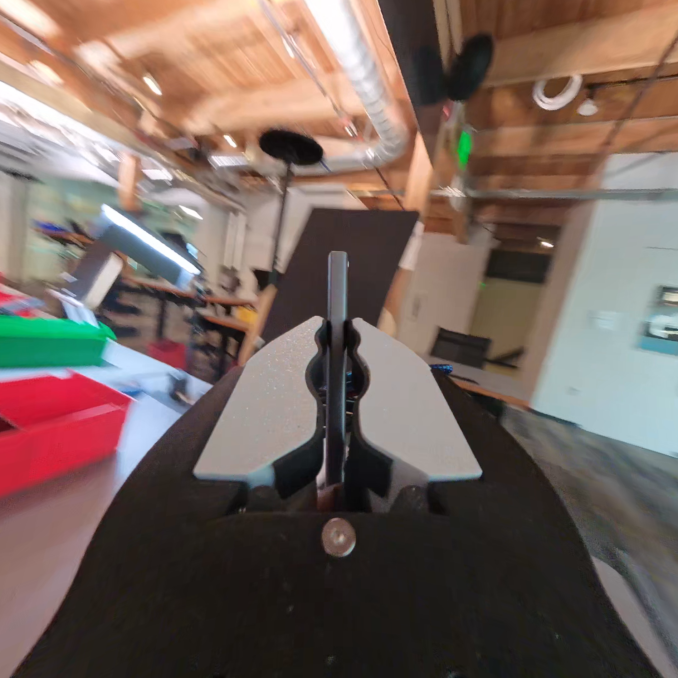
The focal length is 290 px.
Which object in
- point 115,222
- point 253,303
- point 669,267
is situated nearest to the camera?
point 115,222

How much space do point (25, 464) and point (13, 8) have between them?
544.9 centimetres

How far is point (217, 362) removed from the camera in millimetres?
3202

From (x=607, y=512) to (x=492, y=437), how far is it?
9.489ft

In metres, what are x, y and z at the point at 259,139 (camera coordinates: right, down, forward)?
(-0.467, -1.159, 1.676)

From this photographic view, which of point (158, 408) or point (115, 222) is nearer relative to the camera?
point (158, 408)

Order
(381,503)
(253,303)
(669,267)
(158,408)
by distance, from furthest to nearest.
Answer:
1. (669,267)
2. (253,303)
3. (158,408)
4. (381,503)

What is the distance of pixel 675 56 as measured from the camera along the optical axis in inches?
79.09

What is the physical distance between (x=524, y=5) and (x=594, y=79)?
40.78 inches

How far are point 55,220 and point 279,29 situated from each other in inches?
187.36

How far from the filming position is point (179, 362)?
9.127ft

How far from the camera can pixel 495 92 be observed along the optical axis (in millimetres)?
3004

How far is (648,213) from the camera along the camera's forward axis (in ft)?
11.337

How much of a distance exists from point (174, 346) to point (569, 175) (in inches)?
224.69

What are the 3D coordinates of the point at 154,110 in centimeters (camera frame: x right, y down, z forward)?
(-280.3, -345.2, 434.0)

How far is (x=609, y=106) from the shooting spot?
289.3 cm

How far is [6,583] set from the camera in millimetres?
306

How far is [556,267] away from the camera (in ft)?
15.439

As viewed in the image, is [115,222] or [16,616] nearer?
[16,616]

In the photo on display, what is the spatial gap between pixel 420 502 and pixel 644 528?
116.64 inches

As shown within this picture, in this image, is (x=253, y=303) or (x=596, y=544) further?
(x=253, y=303)

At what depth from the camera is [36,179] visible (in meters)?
4.395

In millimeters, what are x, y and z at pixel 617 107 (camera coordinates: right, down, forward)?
(2767, -2302, 2891)
